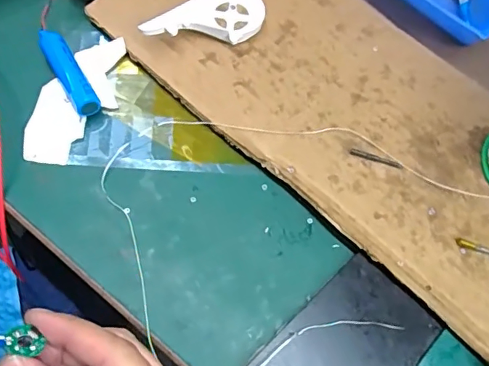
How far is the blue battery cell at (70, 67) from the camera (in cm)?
34.7
